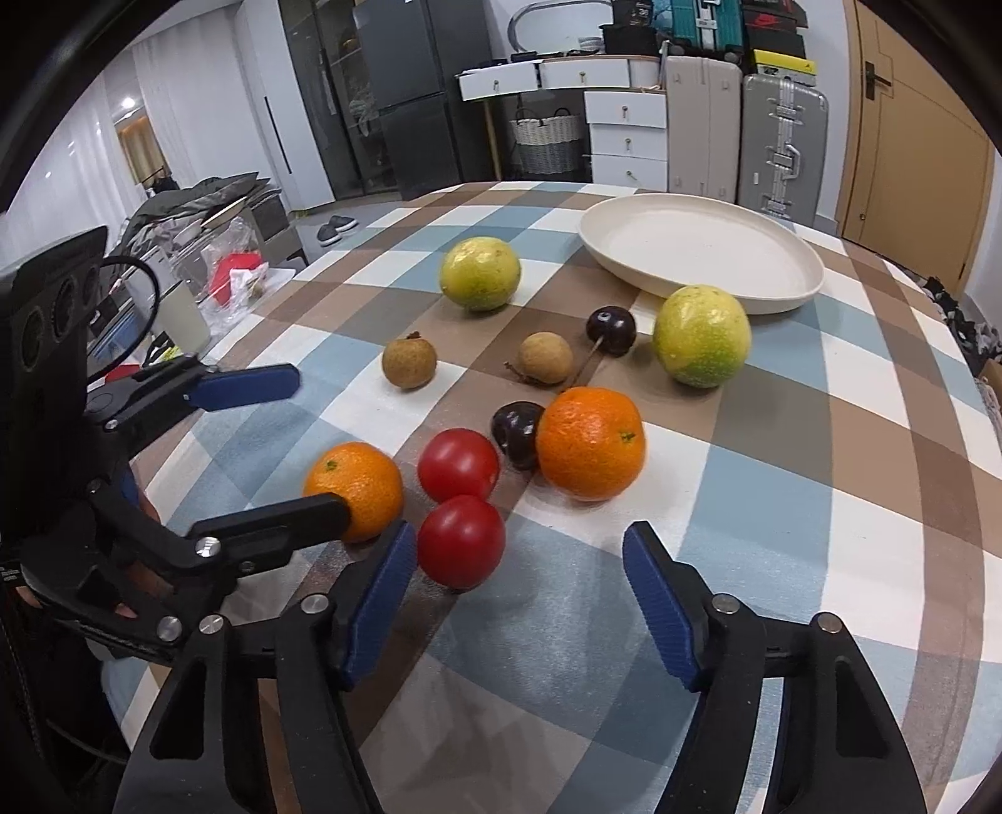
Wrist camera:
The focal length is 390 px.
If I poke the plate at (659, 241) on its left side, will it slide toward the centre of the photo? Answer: no
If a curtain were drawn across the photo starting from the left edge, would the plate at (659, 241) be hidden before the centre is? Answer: no
